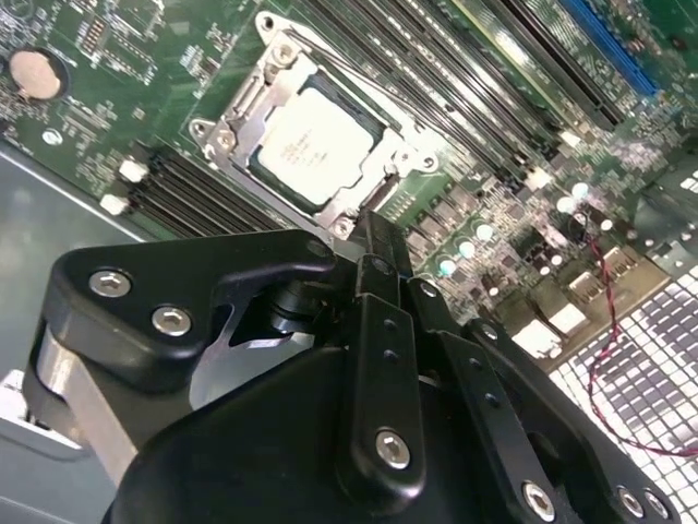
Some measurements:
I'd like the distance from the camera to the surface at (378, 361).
Depth: 8.0 centimetres.
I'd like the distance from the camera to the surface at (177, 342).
Depth: 6.8 centimetres.
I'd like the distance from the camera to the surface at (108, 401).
Depth: 6.5 centimetres.
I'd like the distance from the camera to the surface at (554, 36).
Depth: 18.3 centimetres.
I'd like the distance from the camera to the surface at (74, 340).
Depth: 6.8 centimetres.
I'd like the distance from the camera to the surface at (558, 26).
Depth: 18.4 centimetres.
